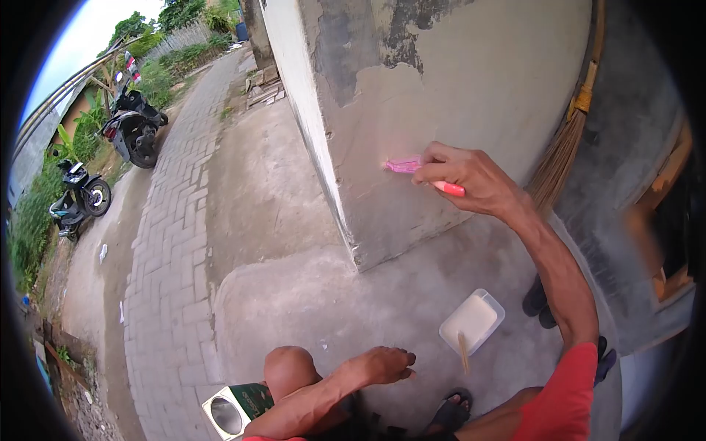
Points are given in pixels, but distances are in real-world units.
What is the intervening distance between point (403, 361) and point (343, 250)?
2.021ft

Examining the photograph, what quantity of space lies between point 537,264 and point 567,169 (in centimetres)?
66.4

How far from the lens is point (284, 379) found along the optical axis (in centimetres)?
29.6

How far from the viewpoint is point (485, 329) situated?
0.580 m

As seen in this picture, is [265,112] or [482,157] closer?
[482,157]

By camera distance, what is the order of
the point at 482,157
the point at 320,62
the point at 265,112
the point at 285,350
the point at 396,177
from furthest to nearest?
the point at 265,112 → the point at 396,177 → the point at 285,350 → the point at 482,157 → the point at 320,62

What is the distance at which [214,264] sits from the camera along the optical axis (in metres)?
0.991

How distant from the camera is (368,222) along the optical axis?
20.78 inches

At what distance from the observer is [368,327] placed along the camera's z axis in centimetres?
69.4

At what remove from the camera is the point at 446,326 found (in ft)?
1.947

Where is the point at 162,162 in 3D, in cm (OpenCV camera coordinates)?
(-207.0, -66.8, 169.5)

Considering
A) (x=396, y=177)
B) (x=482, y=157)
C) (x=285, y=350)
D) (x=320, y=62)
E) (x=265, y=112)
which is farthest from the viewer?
(x=265, y=112)

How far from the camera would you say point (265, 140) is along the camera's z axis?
144.1cm

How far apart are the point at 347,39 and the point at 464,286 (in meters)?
0.768

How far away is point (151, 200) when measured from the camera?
140.5 cm

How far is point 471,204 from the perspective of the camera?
0.250 meters

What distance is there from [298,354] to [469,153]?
1.312 feet

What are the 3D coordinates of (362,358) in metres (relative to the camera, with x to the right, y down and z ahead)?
(0.009, 0.206, 0.307)

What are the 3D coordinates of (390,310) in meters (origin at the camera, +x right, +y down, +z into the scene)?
(0.113, 0.283, 0.708)

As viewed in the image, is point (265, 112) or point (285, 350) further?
point (265, 112)

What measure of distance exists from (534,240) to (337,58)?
31.5 centimetres

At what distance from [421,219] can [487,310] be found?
373mm
